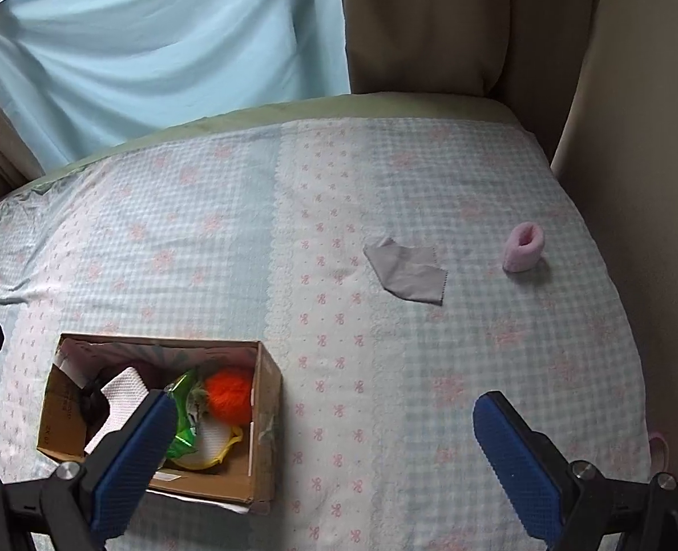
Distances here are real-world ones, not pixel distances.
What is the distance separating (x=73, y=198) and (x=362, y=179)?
0.717 m

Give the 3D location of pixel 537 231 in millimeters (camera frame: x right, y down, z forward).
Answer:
(284, -66, 442)

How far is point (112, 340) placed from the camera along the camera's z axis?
1.200 feet

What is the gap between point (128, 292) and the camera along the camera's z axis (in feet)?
1.702

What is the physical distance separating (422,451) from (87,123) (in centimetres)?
137.1

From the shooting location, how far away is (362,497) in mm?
335

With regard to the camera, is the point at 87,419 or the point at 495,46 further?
the point at 495,46

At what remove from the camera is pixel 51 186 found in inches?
29.24

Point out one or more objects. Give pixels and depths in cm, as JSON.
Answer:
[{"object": "bed", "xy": [437, 362], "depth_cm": 41.4}]

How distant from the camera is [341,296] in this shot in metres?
0.480

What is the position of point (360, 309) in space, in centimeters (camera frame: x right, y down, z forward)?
(2.9, 4.5, 46.8)

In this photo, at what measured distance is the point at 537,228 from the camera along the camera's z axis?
0.444 meters

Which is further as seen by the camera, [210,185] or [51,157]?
[51,157]

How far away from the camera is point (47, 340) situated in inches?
18.96

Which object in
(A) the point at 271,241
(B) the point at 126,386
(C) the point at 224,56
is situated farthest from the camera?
(C) the point at 224,56

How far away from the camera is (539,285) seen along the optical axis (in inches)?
17.72

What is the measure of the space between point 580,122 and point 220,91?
1009 millimetres

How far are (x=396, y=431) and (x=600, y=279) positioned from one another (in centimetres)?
38.8
